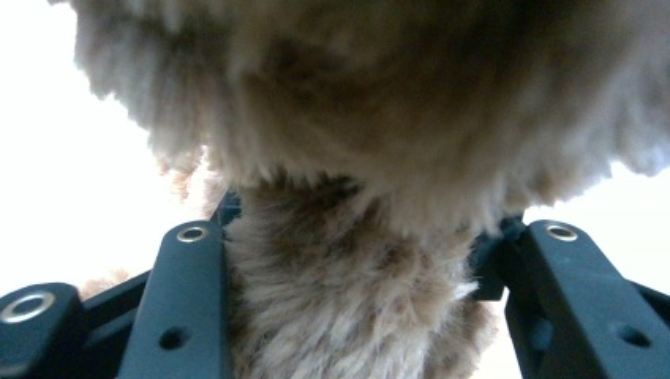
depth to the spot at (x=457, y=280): 7.4 cm
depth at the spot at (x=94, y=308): 6.5 cm
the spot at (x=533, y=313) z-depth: 7.3 cm
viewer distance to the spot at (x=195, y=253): 6.9 cm
